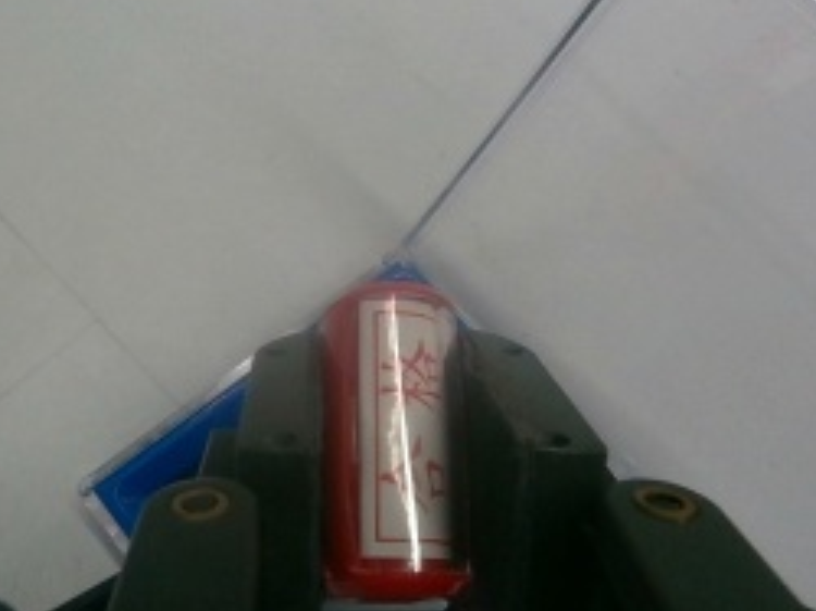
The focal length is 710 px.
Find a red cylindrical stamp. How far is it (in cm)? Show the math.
Position in the image: (390, 325)
Edge pixels: (382, 282), (398, 598)
Size in the image = √((398 − 382)² + (598 − 282)²) = 316 px
Real size ≈ 4.6 cm
Distance from the camera = focal length × real size / size in the image = 710 × 4.6 / 316 = 10.3 cm
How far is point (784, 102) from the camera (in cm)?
21.0
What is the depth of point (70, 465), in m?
0.154
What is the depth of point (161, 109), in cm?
18.4
